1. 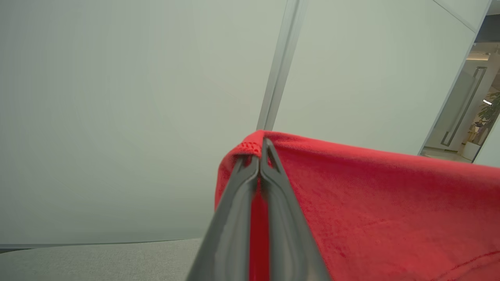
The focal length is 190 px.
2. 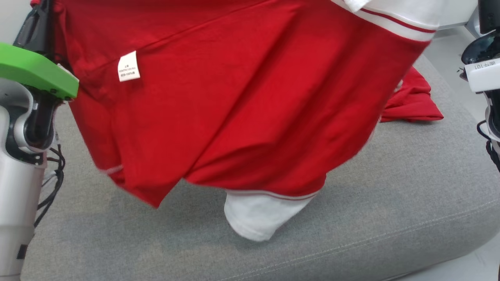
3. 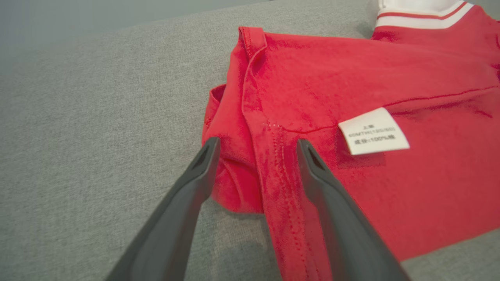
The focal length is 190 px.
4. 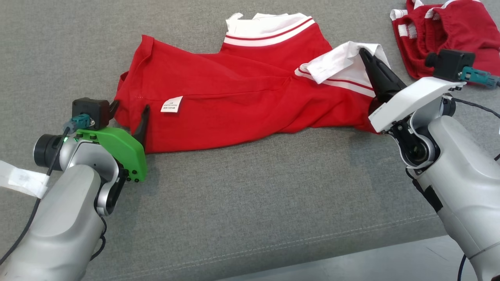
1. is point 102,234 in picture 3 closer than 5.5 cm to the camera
no
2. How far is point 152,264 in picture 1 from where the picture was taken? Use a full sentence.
Point 152,264 in picture 1 appears at a camera distance of 36.0 cm.
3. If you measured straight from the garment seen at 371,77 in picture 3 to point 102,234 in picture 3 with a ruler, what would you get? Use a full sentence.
The actual distance between the garment seen at 371,77 in picture 3 and point 102,234 in picture 3 is close to 19.0 cm.
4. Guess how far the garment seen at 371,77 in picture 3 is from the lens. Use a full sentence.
The garment seen at 371,77 in picture 3 lies at roughly 12.1 cm from the camera.
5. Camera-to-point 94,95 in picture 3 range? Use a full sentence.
Along the camera's viewing axis, point 94,95 in picture 3 is 16.3 cm out.
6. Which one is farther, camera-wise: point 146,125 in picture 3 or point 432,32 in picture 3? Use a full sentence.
For point 146,125 in picture 3 versus point 432,32 in picture 3, the deeper object is point 432,32 in picture 3.
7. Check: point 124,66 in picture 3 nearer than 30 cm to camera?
yes
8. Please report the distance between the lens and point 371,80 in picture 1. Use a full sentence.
Looking through the camera, point 371,80 in picture 1 is about 75.7 cm away.
